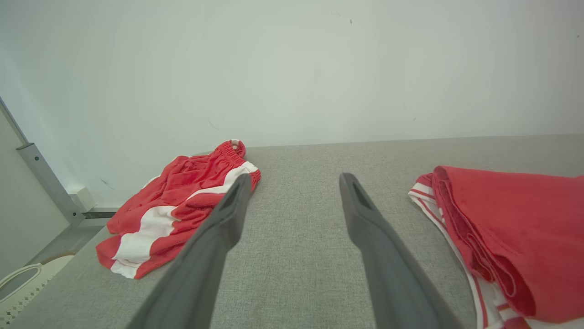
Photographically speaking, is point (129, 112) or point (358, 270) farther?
point (129, 112)

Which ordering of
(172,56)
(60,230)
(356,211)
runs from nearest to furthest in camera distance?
(356,211), (172,56), (60,230)

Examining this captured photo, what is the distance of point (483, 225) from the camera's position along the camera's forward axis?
204 millimetres

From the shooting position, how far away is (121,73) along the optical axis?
1.936 feet

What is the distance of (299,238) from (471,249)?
6.50 inches

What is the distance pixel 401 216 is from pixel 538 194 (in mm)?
140

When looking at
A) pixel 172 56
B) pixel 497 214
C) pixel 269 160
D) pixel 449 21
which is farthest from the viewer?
pixel 172 56

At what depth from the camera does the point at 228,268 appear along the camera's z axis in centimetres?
22.9

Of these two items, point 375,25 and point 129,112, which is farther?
point 129,112

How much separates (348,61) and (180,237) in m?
0.533

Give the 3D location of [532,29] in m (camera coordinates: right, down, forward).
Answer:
(0.565, -0.344, 0.482)

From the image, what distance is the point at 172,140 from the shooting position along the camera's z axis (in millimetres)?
675

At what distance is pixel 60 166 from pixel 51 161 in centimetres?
3.4

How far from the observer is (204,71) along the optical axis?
0.578m

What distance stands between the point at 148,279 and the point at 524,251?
1.143 ft

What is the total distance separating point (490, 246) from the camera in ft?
0.609

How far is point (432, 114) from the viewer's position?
0.593 metres

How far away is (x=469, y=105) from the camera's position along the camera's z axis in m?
0.574

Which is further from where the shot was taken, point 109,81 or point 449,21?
point 109,81

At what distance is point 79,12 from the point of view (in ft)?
1.722

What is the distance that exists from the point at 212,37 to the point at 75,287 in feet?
1.836

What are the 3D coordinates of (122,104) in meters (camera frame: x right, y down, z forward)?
(-0.496, -0.206, 0.631)

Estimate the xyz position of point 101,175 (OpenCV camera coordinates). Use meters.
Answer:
(-0.667, 0.003, 0.754)
